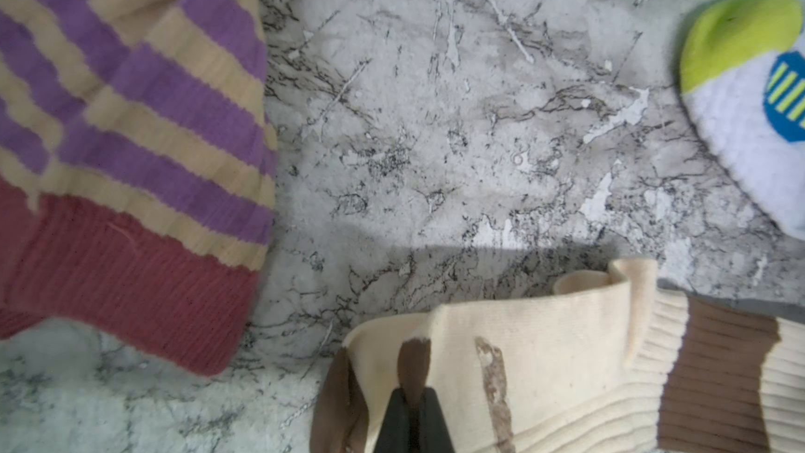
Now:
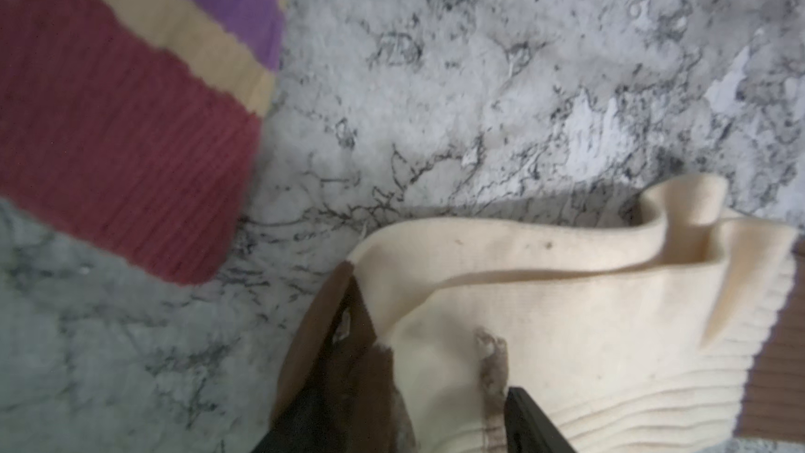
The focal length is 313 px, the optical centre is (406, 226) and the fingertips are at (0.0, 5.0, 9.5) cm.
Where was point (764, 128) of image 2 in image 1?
[633, 228]
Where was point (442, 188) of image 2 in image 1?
[385, 292]
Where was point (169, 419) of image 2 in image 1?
out of view
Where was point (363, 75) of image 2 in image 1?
[327, 223]
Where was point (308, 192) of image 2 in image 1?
[291, 302]
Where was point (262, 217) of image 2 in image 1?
[260, 321]
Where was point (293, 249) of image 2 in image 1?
[281, 342]
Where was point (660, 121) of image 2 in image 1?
[547, 231]
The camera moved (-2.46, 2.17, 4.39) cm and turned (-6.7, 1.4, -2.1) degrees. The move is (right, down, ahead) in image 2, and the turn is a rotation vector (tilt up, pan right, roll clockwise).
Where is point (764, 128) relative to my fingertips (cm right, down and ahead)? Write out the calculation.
Same point in image 1: (633, 228)
Lens distortion: small
Corrected for the turn = (633, 228) rotated by (6.7, -1.4, 2.1) degrees = (623, 200)
Parallax in x = 623 − 764 = -141 px
Pixels from centre = 623 − 406 = 217 px
Depth = (focal length × move right − pixels from centre × move ahead) ÷ parallax = (313 × (-2.46) − 217 × 4.39) ÷ (-141) = (-769.98 − 952.63) ÷ (-141) = -1722.61 ÷ (-141) = 12.2 cm
Right of the camera ≈ 14.0 cm
Down from the camera ≈ -3.6 cm
Offset = (right, down, depth) − fingertips = (14.0, -3.6, 12.2) − (0.0, 5.0, 9.5) = (14.0, -8.6, 2.7) cm
If I closed now, would that point be between the fingertips? no
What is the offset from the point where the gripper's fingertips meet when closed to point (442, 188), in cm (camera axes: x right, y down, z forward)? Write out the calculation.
Same point in image 1: (385, 292)
Lens distortion: small
Corrected for the turn = (385, 292) rotated by (6.7, -1.4, 2.1) degrees = (376, 254)
Parallax in x = 376 − 442 = -66 px
Pixels from centre = 376 − 406 = -30 px
Depth = (focal length × move right − pixels from centre × move ahead) ÷ parallax = (313 × (-2.46) − (-30) × 4.39) ÷ (-66) = (-769.98 − (-131.7)) ÷ (-66) = -638.28 ÷ (-66) = 9.7 cm
Right of the camera = (x − centre x) × depth ÷ focal length = (442 − 406) × 9.7 ÷ 313 = 1.1 cm
Down from the camera = (y − centre y) × depth ÷ focal length = (188 − 226) × 9.7 ÷ 313 = -1.2 cm
Offset = (right, down, depth) − fingertips = (1.1, -1.2, 9.7) − (0.0, 5.0, 9.5) = (1.1, -6.2, 0.2) cm
If I closed now, would that point be between the fingertips? no
